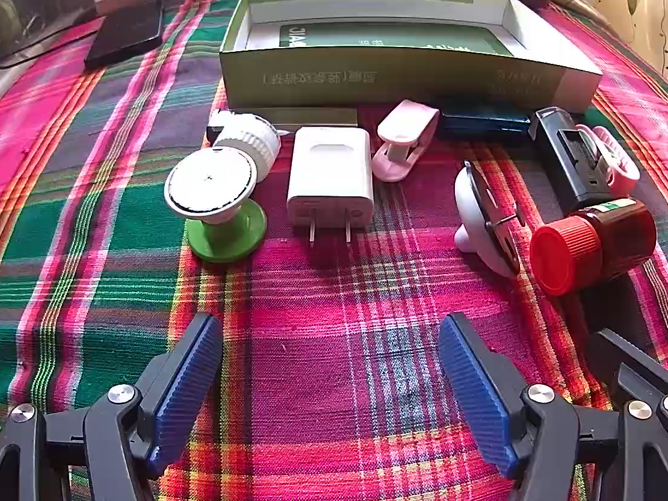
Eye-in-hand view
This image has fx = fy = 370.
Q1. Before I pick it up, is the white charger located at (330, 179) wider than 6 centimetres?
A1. No

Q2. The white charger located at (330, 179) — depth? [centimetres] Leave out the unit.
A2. 14.1

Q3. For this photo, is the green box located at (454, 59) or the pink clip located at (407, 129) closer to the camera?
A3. pink clip

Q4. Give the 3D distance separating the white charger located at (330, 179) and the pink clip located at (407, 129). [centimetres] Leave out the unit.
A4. 4.2

